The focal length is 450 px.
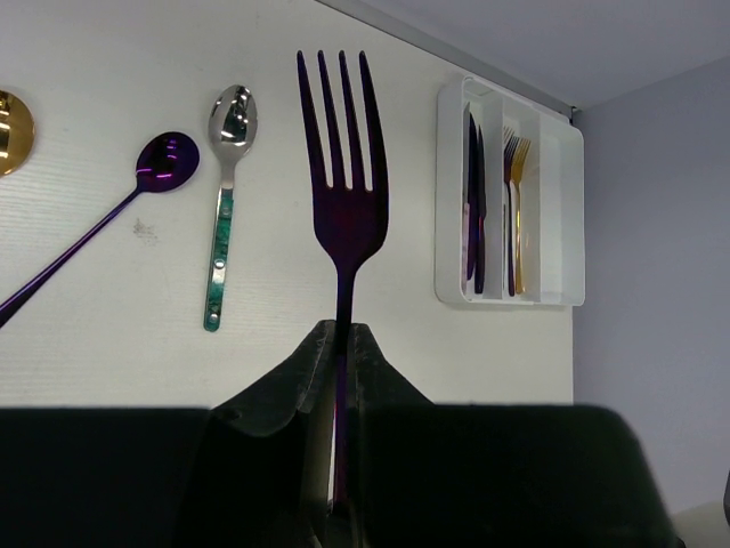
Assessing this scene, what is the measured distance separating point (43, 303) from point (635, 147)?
0.772m

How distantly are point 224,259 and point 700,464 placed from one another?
659 mm

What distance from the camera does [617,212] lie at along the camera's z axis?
0.691 meters

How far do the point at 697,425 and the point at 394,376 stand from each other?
0.686m

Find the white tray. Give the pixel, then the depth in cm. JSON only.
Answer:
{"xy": [559, 218], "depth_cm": 67.4}

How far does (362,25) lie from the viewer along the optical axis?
1.591 ft

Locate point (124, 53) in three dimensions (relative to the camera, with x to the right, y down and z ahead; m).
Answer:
(-0.188, -0.181, 0.351)

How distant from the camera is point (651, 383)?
0.638 metres

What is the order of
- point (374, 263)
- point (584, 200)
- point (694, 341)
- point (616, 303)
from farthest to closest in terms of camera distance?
point (584, 200) > point (616, 303) > point (694, 341) > point (374, 263)

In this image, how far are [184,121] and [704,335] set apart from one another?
67.9cm

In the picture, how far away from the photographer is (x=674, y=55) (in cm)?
59.0

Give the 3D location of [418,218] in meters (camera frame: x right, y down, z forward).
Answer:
(0.067, -0.072, 0.518)

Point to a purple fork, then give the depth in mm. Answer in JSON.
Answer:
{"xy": [341, 206], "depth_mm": 132}

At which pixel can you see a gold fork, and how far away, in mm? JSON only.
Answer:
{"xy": [519, 171], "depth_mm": 620}

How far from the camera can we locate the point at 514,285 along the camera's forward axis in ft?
1.978

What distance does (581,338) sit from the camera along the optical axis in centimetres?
72.5

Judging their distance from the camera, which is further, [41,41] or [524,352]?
[524,352]

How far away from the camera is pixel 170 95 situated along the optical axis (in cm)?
36.9

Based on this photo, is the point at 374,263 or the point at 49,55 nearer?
the point at 49,55

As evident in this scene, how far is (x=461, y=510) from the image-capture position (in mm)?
29
